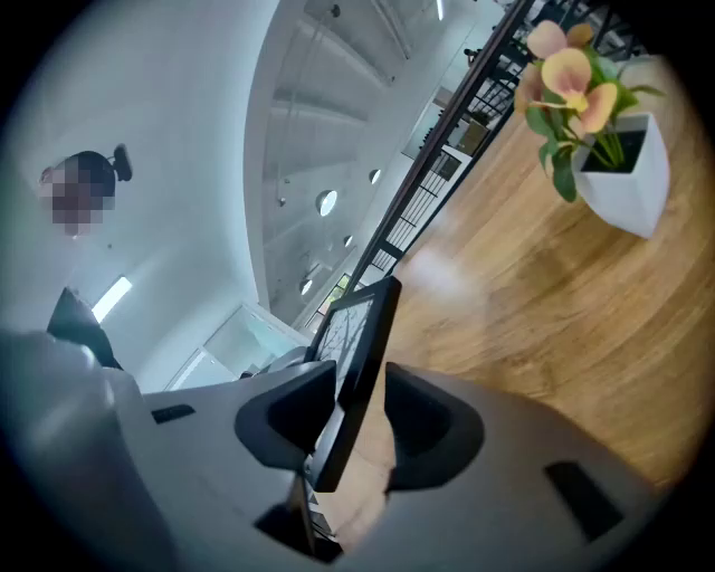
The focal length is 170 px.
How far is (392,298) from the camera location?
0.397 feet

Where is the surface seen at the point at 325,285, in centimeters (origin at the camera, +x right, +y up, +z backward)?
(-117.2, -15.2, -578.4)

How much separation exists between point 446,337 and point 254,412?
0.827ft

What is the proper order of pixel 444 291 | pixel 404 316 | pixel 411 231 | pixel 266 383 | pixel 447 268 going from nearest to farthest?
pixel 266 383 → pixel 444 291 → pixel 447 268 → pixel 404 316 → pixel 411 231

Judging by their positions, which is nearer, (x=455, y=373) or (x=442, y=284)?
(x=455, y=373)

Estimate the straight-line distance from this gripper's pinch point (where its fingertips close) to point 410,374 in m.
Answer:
0.041

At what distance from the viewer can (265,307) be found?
2.804m

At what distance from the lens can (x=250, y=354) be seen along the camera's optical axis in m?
2.966

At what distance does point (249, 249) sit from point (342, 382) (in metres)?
2.058

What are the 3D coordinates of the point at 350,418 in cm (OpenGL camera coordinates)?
(-0.6, -8.6, -8.8)

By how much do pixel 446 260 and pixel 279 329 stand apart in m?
2.629

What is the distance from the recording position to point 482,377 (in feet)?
0.444

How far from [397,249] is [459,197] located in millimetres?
566

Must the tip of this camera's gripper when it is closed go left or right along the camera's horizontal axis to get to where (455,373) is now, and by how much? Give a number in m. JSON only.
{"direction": "right", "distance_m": 0.122}

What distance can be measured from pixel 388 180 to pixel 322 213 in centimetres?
392.0

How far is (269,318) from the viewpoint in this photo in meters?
2.458

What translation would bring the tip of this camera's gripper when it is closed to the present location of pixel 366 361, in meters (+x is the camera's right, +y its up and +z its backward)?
(0.012, 0.002, 0.005)

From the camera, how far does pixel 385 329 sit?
113 mm

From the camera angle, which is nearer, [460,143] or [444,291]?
[444,291]

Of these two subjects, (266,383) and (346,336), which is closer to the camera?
(266,383)

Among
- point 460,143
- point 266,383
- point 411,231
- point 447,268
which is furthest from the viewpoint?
point 411,231

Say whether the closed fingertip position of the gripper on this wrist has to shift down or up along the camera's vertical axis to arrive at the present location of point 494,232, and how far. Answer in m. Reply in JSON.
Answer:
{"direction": "up", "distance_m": 0.137}

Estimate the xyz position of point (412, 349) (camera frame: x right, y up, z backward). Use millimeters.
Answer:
(102, -130, -301)

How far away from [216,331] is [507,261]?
3009 millimetres

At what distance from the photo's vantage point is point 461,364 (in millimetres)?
171

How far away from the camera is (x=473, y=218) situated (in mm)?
351

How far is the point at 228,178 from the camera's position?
1171 millimetres
